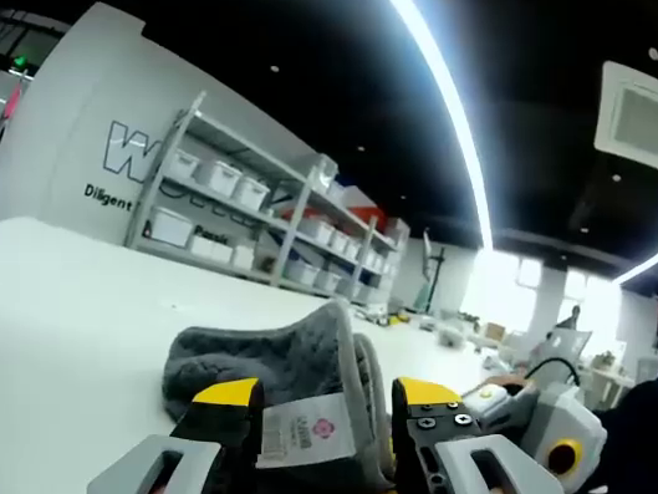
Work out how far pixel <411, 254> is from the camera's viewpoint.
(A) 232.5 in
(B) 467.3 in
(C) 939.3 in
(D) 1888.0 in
(A)
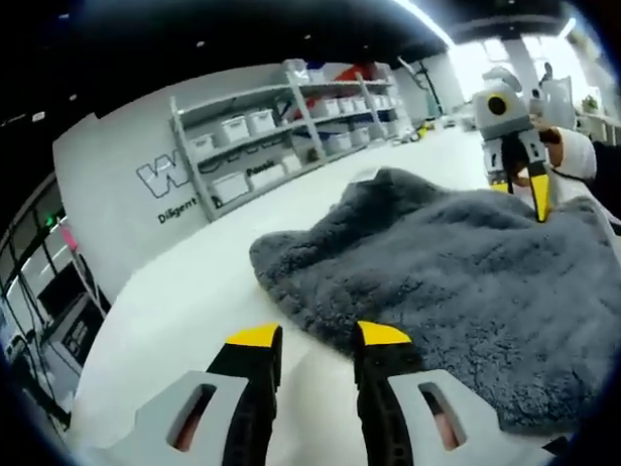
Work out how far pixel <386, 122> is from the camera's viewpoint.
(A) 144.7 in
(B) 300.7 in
(A)
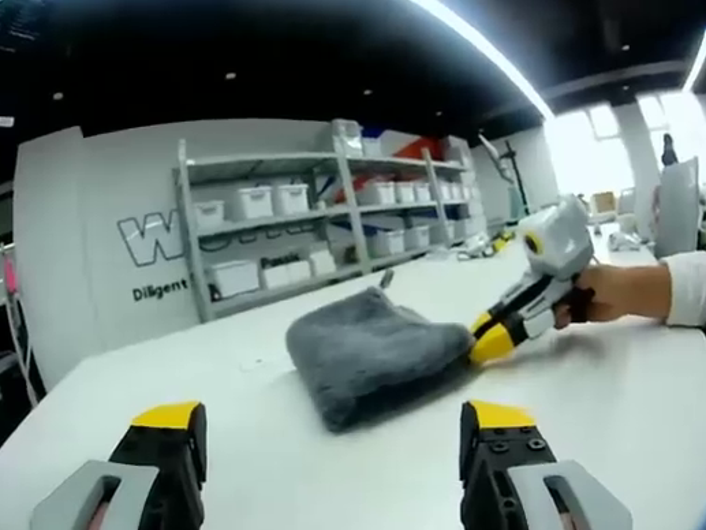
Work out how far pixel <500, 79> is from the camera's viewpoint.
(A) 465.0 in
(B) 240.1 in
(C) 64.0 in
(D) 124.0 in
(D)
